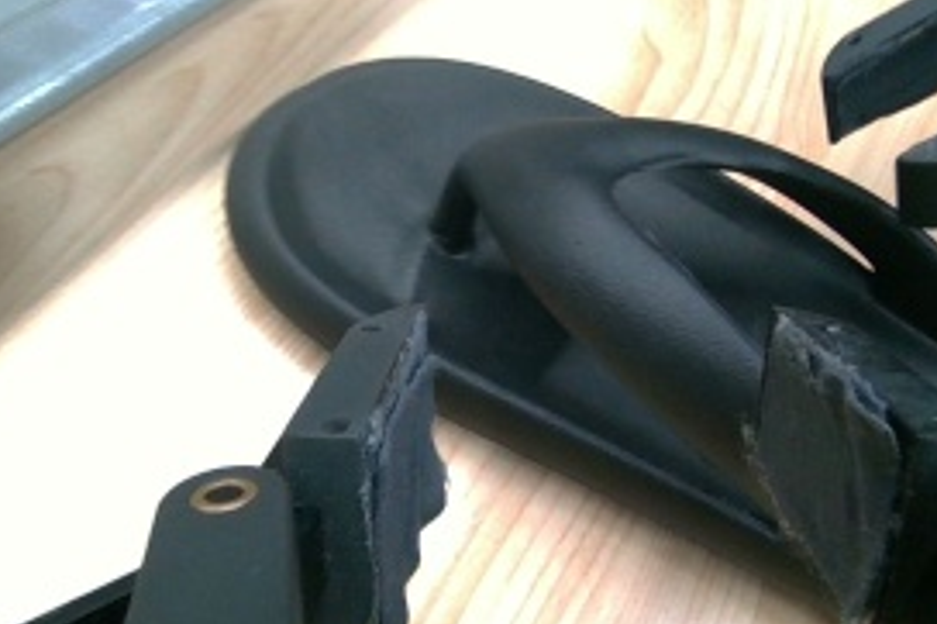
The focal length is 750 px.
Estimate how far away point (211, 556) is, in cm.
6.3
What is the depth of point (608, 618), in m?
0.178
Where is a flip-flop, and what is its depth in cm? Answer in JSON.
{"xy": [673, 339], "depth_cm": 13.6}
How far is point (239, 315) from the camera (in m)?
0.187
